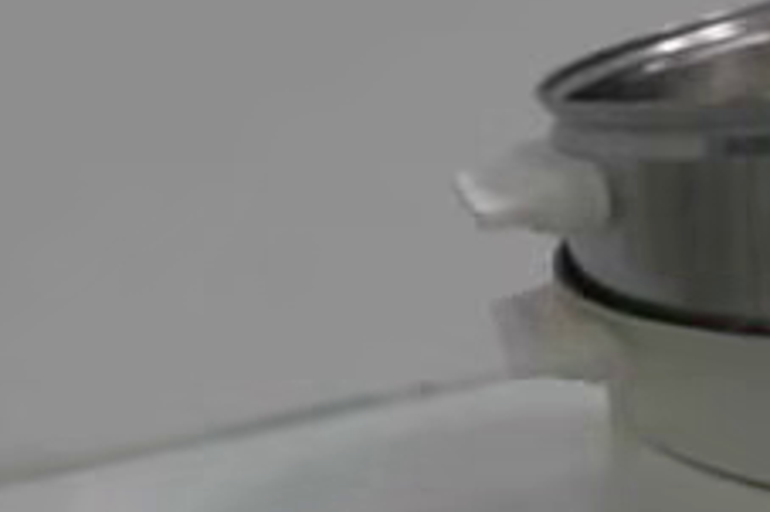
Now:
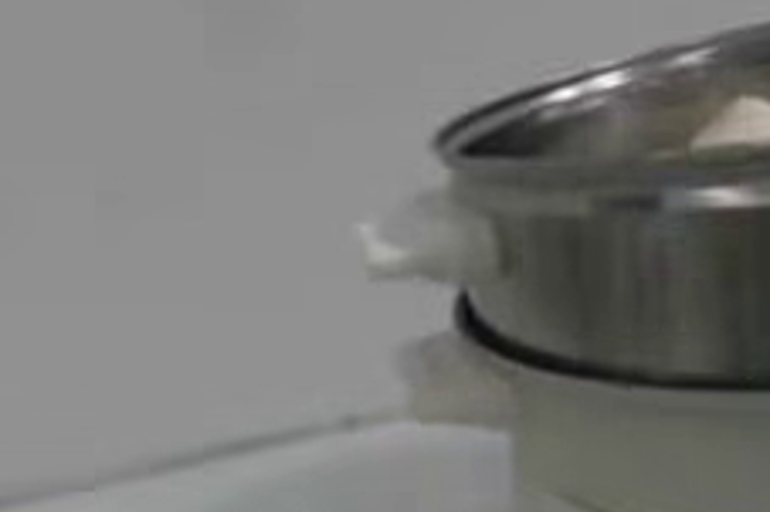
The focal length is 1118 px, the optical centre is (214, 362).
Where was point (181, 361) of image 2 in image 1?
[258, 324]
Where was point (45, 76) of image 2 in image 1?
[126, 34]
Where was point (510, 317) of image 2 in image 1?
[616, 267]
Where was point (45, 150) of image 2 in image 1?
[125, 110]
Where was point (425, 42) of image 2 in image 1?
out of view
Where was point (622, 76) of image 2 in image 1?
[732, 27]
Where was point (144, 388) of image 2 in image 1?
[220, 351]
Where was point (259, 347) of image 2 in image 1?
[338, 311]
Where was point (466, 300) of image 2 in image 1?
[567, 252]
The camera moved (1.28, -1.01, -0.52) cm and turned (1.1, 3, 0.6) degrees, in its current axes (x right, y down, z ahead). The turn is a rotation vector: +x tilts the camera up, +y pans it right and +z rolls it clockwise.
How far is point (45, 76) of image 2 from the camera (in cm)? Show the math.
Match in image 1: (126, 34)
Lens distortion: small
Corrected for the turn = (126, 34) rotated by (-1.1, -3, -0.6) degrees = (64, 57)
Disparity in x = 64 - 45 = 19 px
Pixels from centre = 64 - 214 = -150 px
Depth = (focal length * move right - pixels from centre * move ahead) / disparity = (1118 * 1.28 - (-150) * (-0.52)) / 19 = (1431.04 - 78) / 19 = 1353.04 / 19 = 71.2 cm
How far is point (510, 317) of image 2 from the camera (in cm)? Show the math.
Match in image 1: (616, 267)
Lens distortion: small
Corrected for the turn = (616, 267) rotated by (-1.1, -3, -0.6) degrees = (550, 286)
Disparity in x = 550 - 510 = 40 px
Pixels from centre = 550 - 214 = 336 px
Depth = (focal length * move right - pixels from centre * move ahead) / disparity = (1118 * 1.28 - 336 * (-0.52)) / 40 = (1431.04 - (-174.72)) / 40 = 1605.76 / 40 = 40.1 cm
